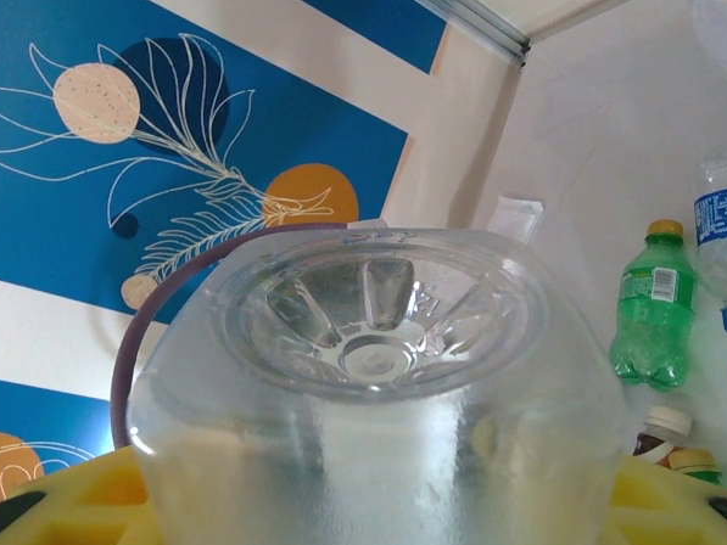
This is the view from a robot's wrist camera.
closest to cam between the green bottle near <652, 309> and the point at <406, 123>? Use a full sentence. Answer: In the depth comparison of the green bottle near <652, 309> and the point at <406, 123>, the closer one is the green bottle near <652, 309>.
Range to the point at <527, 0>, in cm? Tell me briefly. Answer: The scene depth at the point at <527, 0> is 75.4 centimetres.
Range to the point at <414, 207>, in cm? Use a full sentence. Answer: In this image, the depth of the point at <414, 207> is roughly 82.4 centimetres.
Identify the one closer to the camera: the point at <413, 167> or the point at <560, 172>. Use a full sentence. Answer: Of the point at <413, 167> and the point at <560, 172>, the lower depth value goes to the point at <560, 172>.
